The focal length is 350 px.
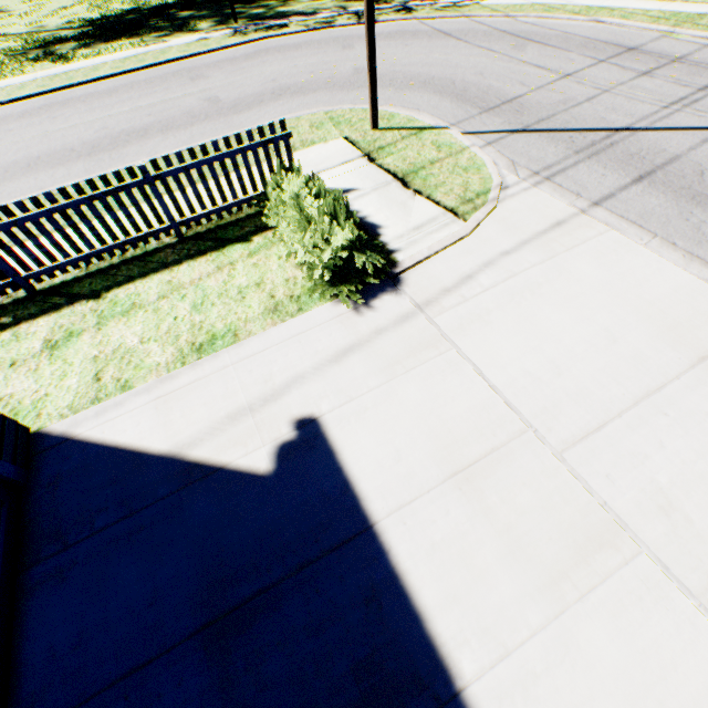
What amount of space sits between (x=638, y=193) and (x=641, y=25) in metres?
9.80

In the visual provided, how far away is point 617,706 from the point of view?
2.42 meters

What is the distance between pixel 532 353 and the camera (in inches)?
164

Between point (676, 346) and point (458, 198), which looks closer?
point (676, 346)

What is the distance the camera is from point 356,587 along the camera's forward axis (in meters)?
2.97

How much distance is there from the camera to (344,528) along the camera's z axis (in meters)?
3.25

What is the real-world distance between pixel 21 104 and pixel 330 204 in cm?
1489

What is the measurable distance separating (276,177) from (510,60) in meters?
9.08

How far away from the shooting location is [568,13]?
12242 mm

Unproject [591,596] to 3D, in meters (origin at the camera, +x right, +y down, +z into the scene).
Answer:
(1.87, 1.91, 2.79)

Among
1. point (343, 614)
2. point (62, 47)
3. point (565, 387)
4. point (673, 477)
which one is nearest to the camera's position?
point (343, 614)

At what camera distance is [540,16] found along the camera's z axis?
12.5 metres

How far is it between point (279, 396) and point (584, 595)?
132 inches

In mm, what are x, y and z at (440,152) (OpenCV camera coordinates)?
(1759, -4090, 7172)

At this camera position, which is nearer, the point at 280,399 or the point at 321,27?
the point at 280,399

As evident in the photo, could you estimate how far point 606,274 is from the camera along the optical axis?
15.7ft

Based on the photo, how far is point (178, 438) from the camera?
3.97m

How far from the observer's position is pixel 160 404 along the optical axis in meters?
4.27

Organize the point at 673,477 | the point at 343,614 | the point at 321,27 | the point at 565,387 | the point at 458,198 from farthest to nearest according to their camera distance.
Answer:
the point at 321,27 → the point at 458,198 → the point at 565,387 → the point at 673,477 → the point at 343,614

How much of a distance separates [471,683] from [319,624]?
1.18 metres

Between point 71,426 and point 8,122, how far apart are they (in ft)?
43.9

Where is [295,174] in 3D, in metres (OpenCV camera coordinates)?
(-1.00, -3.09, 6.09)

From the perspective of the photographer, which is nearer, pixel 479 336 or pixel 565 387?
pixel 565 387
